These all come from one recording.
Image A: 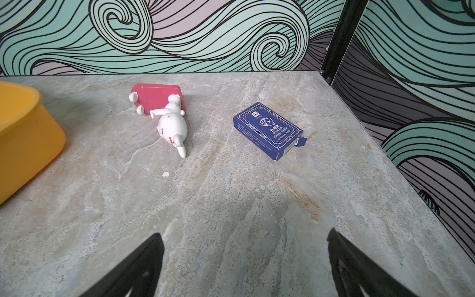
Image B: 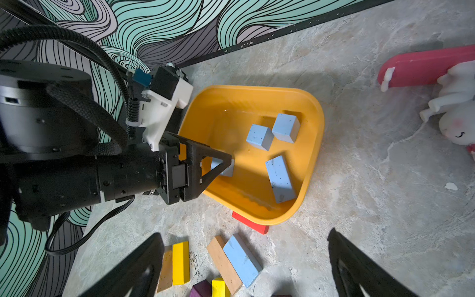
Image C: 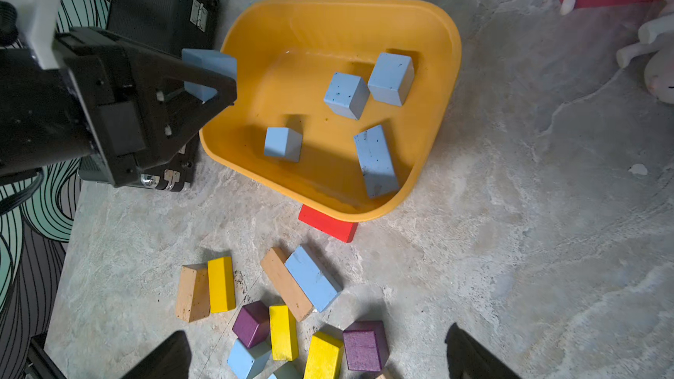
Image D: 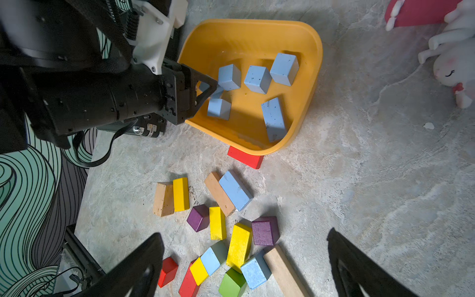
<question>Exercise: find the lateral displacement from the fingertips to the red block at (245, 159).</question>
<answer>From here, 0.004 m right.</answer>
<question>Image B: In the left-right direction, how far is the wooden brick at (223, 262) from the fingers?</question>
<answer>Close to 0.029 m left.</answer>
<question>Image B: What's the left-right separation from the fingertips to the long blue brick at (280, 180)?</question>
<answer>It's 0.054 m right.</answer>
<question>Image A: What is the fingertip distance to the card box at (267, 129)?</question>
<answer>0.179 m, roughly.</answer>
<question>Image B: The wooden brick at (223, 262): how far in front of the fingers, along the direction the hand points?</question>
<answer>Approx. 0.091 m.</answer>
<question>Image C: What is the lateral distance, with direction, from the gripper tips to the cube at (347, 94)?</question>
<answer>Approximately 0.032 m right.</answer>
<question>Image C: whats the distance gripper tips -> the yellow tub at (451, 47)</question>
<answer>Estimated at 0.201 m.</answer>
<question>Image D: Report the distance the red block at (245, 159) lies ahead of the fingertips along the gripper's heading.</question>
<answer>The red block at (245, 159): 0.175 m.</answer>
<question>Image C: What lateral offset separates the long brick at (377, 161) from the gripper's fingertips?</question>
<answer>About 0.058 m right.</answer>
